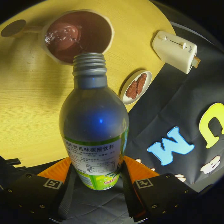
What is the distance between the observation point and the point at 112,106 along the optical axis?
76mm

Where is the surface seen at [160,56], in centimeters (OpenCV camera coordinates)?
(23.1, -29.3, 36.5)

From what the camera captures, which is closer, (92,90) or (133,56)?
(92,90)

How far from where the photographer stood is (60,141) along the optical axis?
1.348ft

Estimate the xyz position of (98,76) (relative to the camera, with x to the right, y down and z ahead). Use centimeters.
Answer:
(-1.0, -3.2, 7.4)

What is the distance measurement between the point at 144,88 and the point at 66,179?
55.6 cm

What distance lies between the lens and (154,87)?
64.2 centimetres

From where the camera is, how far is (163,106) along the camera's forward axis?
2.072 ft

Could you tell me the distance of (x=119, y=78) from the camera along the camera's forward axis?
0.352 metres

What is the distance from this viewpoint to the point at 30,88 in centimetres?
17.3

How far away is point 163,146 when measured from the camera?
2.136 ft

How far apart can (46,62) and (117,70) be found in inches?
8.86

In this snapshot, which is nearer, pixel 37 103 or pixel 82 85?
pixel 82 85

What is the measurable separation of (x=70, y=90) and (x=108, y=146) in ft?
0.783

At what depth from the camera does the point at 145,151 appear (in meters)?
0.727

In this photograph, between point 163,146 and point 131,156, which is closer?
point 163,146

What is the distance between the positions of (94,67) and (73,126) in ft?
0.176
